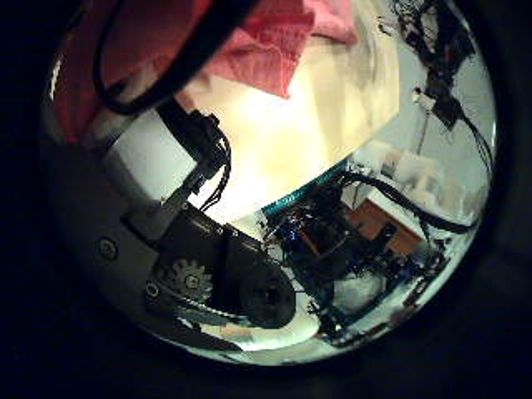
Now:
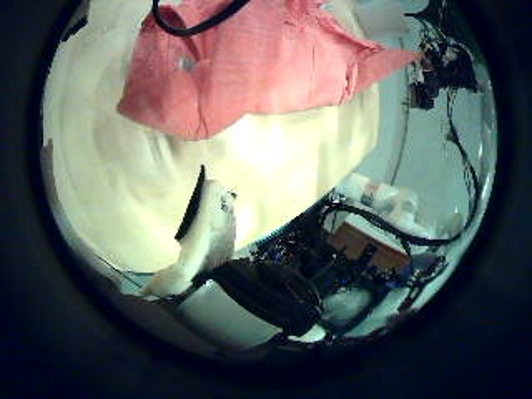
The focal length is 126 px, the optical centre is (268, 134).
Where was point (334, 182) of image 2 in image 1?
[351, 143]
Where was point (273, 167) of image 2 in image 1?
[267, 117]
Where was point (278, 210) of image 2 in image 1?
[281, 172]
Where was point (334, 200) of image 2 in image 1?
[353, 170]
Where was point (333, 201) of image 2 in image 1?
[351, 172]
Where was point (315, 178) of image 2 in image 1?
[327, 136]
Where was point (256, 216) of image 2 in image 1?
[255, 178]
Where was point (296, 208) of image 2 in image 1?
[305, 172]
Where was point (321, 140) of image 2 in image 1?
[329, 89]
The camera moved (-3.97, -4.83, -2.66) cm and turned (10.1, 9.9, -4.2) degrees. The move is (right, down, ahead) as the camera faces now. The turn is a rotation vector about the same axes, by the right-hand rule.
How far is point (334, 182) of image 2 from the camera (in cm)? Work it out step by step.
Match in image 1: (351, 143)
Lens distortion: too large to triangulate
Estimated depth ~ 34.3 cm
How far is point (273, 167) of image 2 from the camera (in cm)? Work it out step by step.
Match in image 1: (267, 117)
Lens distortion: small
Corrected for the turn = (267, 117) rotated by (-10.1, -9.9, 4.2) degrees = (245, 138)
Parallax in y = 138 - 167 = -29 px
Pixels from centre = 138 - 134 = 4 px
Depth = (focal length * move down - pixels from centre * move ahead) / parallax = (126 * (-4.83) - 4 * (-2.66)) / (-29) = (-608.58 - (-10.64)) / (-29) = -597.94 / (-29) = 20.6 cm
